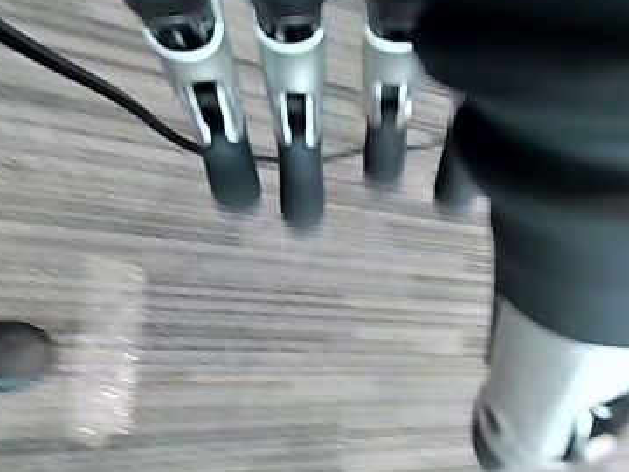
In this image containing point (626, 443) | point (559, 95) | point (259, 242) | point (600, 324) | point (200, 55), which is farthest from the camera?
point (626, 443)

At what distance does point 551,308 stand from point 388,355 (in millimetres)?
602

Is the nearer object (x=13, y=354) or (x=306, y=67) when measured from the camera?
(x=306, y=67)

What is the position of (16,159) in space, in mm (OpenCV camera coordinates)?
(-300, -76, 563)

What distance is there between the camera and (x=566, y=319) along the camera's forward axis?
0.350ft

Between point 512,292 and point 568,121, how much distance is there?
0.212 feet

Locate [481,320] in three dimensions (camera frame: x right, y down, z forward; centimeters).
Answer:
(24.6, 12.4, 75.4)

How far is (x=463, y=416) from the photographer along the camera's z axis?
0.725 m

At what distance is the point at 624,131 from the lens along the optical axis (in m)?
0.061

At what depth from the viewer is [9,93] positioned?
570 mm

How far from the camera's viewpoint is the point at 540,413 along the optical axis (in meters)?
0.146

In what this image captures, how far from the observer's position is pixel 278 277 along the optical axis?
650mm

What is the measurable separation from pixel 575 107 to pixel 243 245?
0.588m

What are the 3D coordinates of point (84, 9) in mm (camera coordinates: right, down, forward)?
(-246, -243, 606)

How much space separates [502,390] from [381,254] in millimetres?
557

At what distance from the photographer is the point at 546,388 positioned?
13.7 centimetres

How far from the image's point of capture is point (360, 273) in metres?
0.691

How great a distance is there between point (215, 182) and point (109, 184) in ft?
1.489

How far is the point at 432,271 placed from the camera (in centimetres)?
73.2

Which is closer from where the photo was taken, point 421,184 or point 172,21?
point 172,21

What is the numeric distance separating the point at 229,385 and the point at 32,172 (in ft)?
1.009

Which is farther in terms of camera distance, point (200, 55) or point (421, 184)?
point (421, 184)

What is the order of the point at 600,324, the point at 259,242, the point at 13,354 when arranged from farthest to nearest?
the point at 259,242 > the point at 13,354 > the point at 600,324
